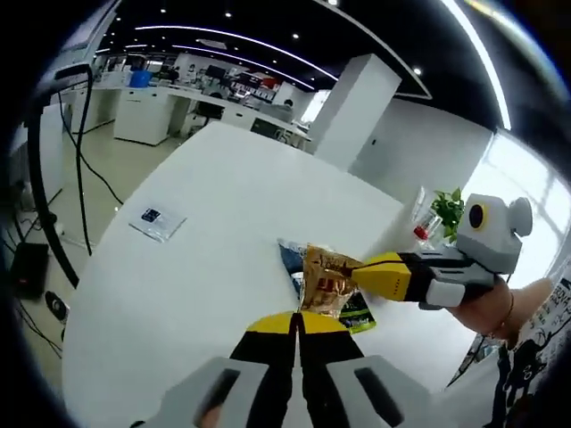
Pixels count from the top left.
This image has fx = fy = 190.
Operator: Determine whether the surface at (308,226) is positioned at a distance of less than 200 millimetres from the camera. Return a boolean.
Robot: False
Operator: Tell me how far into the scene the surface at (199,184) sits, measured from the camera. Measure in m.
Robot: Approximately 0.302 metres
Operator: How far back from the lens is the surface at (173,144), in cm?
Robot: Approximately 201.5 centimetres
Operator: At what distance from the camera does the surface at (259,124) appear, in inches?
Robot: Approximately 95.8 inches
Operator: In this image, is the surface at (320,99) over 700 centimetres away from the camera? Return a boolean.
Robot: False
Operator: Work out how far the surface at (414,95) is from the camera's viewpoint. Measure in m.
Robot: Approximately 2.156 metres
